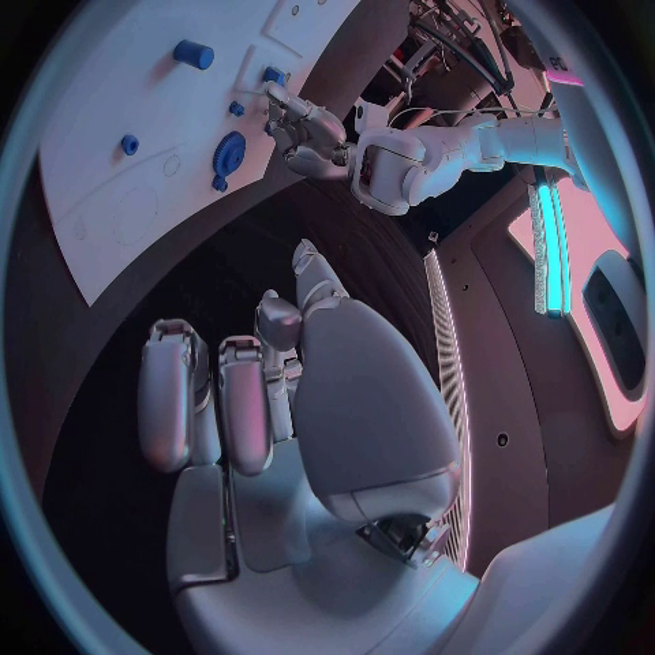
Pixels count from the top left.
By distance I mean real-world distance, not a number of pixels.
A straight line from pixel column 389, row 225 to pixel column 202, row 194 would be 2.55m long.
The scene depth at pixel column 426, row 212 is 2.51m.
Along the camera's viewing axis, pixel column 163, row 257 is 0.23m out.
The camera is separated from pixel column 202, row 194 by 0.23m.
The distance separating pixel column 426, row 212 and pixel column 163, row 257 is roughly 3.33m.
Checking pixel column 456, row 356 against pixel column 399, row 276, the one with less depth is pixel column 456, row 356.
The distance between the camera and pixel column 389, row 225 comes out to 2.31m.
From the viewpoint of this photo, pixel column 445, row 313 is 1.87m away.
